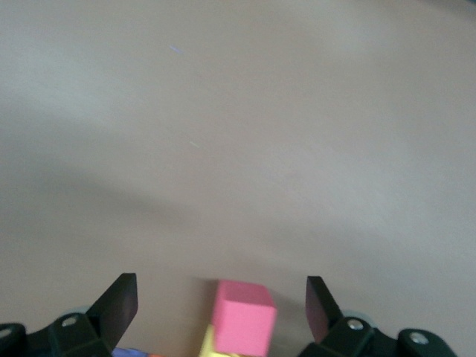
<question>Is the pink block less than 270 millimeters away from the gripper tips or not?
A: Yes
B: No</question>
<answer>A</answer>
